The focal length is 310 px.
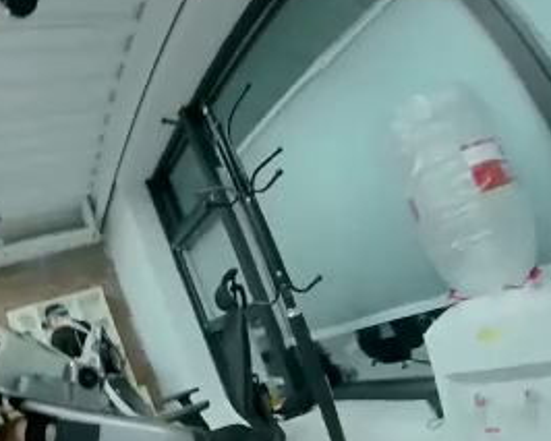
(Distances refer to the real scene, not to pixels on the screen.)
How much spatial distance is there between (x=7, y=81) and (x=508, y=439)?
2925mm

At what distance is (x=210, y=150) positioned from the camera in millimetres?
2319

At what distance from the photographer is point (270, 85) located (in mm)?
1893

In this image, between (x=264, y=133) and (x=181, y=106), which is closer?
(x=264, y=133)

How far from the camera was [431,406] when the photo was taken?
1.053m

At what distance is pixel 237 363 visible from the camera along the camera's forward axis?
3.971 feet

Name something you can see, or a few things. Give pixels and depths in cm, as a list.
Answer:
- dispenser [508, 402]: 51.2 cm

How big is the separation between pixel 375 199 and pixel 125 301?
2.884 meters

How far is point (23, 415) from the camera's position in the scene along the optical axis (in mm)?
112

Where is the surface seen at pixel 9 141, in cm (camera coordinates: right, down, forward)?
(-200.8, -77.5, 205.4)

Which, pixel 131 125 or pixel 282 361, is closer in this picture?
pixel 282 361

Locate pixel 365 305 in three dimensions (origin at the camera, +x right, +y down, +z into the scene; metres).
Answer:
(0.456, 0.401, 1.508)

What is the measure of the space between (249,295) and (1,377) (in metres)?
1.966

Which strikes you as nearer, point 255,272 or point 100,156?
point 255,272

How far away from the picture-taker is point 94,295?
3.003 m

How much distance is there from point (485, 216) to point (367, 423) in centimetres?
102.9

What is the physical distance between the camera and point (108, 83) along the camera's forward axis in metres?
2.238

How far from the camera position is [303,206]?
177.3 cm
